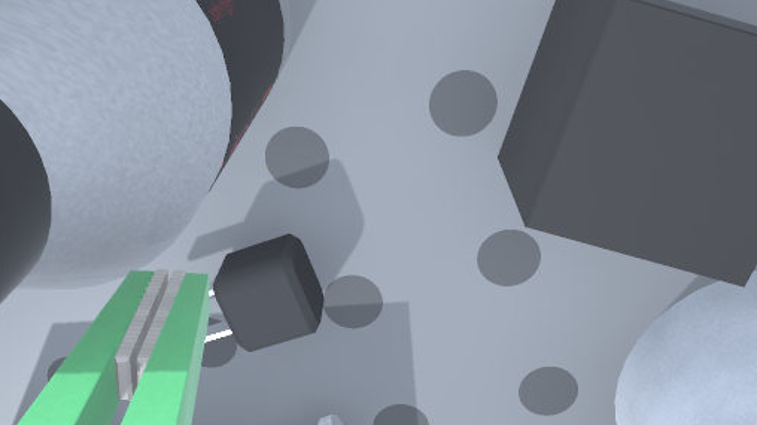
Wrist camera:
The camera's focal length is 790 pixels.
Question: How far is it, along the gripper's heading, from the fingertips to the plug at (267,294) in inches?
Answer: The along-axis distance from the fingertips to the plug at (267,294) works out to 3.0 in.

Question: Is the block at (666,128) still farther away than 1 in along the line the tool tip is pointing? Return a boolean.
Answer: True

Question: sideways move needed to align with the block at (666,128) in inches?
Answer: The side offset from the fingertips to the block at (666,128) works out to 3.4 in right.

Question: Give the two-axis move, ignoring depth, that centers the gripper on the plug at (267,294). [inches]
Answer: The planar move that aligns the end effector with the plug at (267,294) is 0.2 in right and 1.8 in down.

